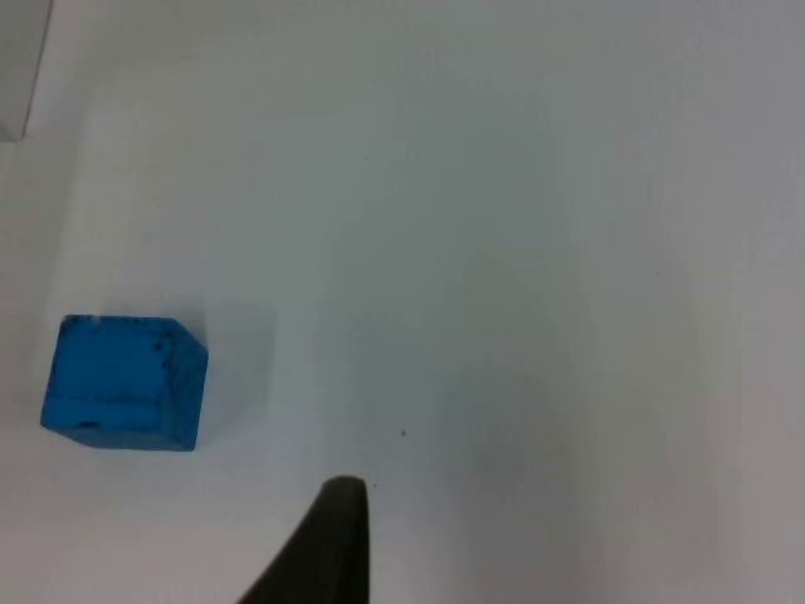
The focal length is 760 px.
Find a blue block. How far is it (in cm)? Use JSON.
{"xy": [121, 381], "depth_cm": 32.4}
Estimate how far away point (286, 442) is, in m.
0.363
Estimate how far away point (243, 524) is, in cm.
35.0
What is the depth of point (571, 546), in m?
0.342
